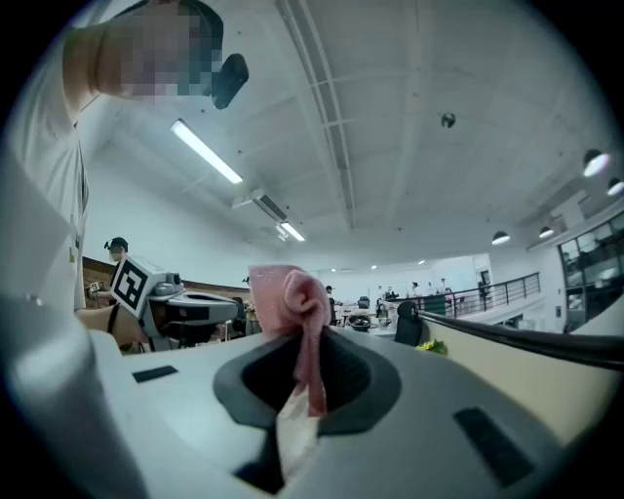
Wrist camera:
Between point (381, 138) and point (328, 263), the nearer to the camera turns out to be point (381, 138).
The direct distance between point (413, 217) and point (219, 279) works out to 5.63 m.
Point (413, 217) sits 3.93 m from the camera.
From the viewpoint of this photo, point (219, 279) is 3.19 m away.
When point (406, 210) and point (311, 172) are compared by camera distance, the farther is point (406, 210).
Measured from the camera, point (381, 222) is 4.33 m away.
